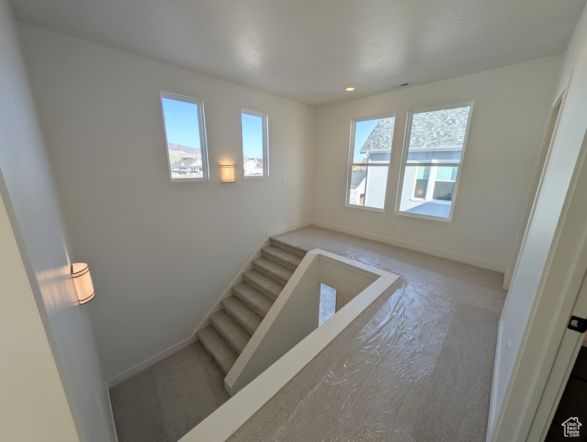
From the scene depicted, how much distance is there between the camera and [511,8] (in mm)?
1566

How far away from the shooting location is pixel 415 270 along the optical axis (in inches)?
112

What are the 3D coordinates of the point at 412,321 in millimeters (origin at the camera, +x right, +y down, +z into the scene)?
(1099, 924, 1930)

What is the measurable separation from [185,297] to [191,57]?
3087 millimetres

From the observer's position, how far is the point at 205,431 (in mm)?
1124

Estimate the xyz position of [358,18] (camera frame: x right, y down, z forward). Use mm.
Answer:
(528, -1635, 1695)

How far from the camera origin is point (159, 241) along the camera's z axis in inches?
107

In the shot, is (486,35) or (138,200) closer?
(486,35)

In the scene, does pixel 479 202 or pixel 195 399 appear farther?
pixel 479 202

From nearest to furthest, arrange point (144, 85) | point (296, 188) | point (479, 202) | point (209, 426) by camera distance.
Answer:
point (209, 426) → point (144, 85) → point (479, 202) → point (296, 188)

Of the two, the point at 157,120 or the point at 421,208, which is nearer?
the point at 157,120

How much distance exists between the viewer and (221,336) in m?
3.17

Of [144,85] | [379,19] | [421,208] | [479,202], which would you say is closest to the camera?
[379,19]

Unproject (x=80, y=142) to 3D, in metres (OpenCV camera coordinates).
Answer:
(-2.10, -0.77, 2.06)

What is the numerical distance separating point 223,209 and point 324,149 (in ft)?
8.23

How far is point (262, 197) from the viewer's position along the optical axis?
3.82 m

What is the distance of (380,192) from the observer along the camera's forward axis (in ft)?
12.6

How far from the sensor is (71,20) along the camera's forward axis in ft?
5.59

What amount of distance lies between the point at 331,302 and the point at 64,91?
231 inches

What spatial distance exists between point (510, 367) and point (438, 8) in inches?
92.9

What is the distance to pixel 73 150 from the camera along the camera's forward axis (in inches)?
80.1

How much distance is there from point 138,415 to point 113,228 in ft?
6.65

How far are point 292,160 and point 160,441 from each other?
13.8ft
